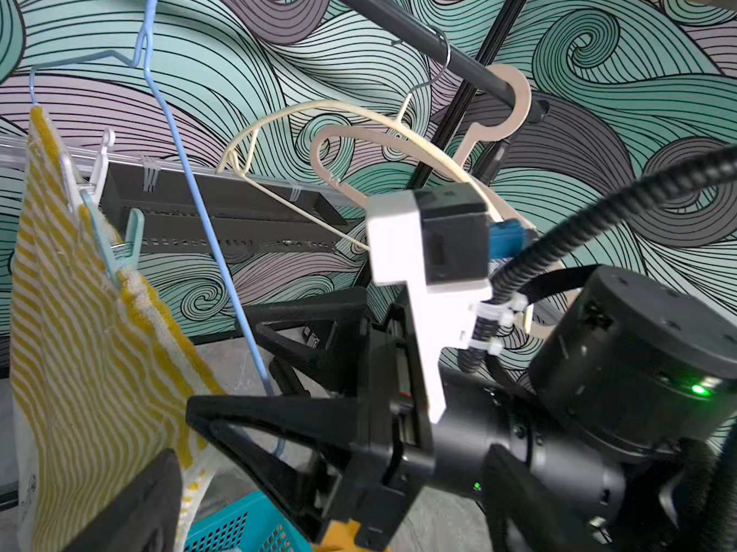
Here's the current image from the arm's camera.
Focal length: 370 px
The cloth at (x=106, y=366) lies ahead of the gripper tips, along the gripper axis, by 10 centimeters.
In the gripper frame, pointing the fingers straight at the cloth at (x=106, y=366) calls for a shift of 13 centimeters to the left and 7 centimeters down.
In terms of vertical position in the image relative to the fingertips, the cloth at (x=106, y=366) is further up.
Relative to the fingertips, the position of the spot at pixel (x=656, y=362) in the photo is higher.
